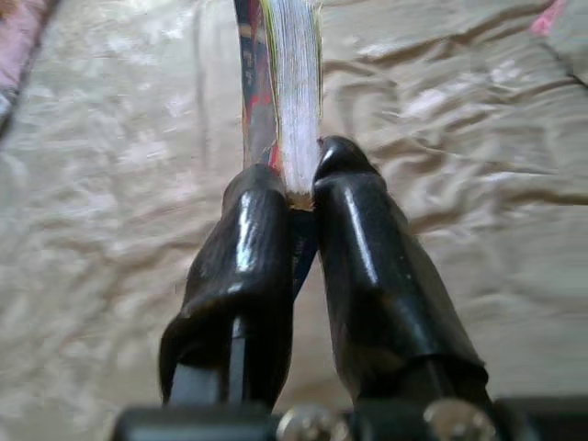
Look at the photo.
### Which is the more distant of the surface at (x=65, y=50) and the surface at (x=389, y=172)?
the surface at (x=65, y=50)

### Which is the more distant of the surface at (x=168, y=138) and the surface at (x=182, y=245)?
the surface at (x=168, y=138)

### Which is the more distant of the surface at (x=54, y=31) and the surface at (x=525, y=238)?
the surface at (x=54, y=31)

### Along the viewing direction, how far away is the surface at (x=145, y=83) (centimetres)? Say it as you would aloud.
sixty-five centimetres

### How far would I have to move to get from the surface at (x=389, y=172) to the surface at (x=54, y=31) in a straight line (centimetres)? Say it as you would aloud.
eighty-two centimetres

